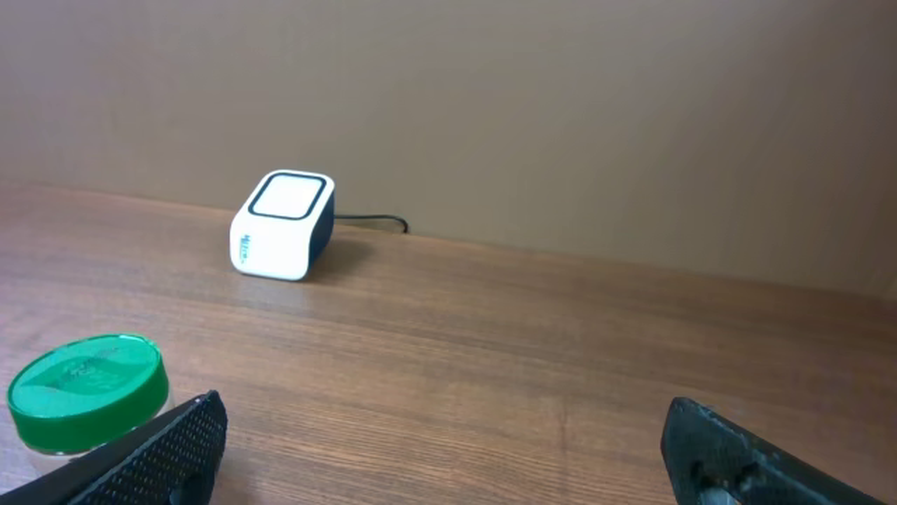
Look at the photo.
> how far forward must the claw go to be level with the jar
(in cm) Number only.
10.1
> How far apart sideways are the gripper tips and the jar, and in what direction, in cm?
left: 17.6
